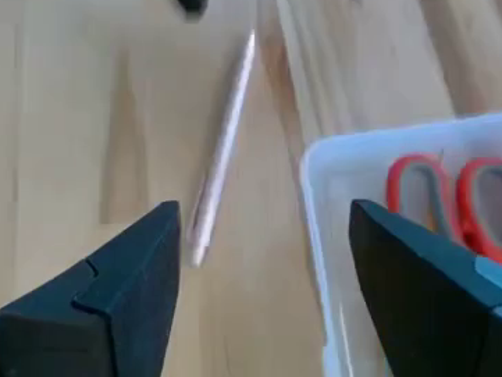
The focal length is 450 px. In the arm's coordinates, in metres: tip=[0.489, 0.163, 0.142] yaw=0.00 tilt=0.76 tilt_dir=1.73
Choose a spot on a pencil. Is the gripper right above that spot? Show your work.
Pencil: pixel (221, 155)
Going straight down, the gripper lands at: (289, 279)
Offset right in the picture ~ -0.037 m
Offset up in the picture ~ 0.072 m
Picture right, in the arm's axes = (cos(yaw), sin(yaw)) = (cos(0.00), sin(0.00)) = (1.000, 0.000)
Picture up, in the arm's axes = (-sin(yaw), cos(yaw)) = (0.000, 1.000)
Move = offset right * picture right + offset up * picture up = -0.037 * (1.000, 0.000) + 0.072 * (0.000, 1.000) = (-0.037, 0.072) m
Target = tip + move = (0.489, 0.163) + (-0.037, 0.072) = (0.452, 0.235) m
Distance to move = sqrt((-0.037)**2 + 0.072**2) = 0.081 m
Lined up (within 0.02 m)? 0.081 >= 0.02, so no
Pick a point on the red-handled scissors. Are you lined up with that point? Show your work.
Red-handled scissors: pixel (460, 203)
Going straight down, the gripper lands at: (289, 279)
Offset right in the picture ~ 0.088 m
Offset up in the picture ~ 0.034 m
Picture right, in the arm's axes = (cos(yaw), sin(yaw)) = (cos(0.00), sin(0.00)) = (1.000, 0.000)
Picture up, in the arm's axes = (-sin(yaw), cos(yaw)) = (0.000, 1.000)
Move = offset right * picture right + offset up * picture up = 0.088 * (1.000, 0.000) + 0.034 * (0.000, 1.000) = (0.088, 0.034) m
Target = tip + move = (0.489, 0.163) + (0.088, 0.034) = (0.577, 0.197) m
Distance to move = sqrt(0.088**2 + 0.034**2) = 0.094 m
Lined up (within 0.02 m)? 0.094 >= 0.02, so no
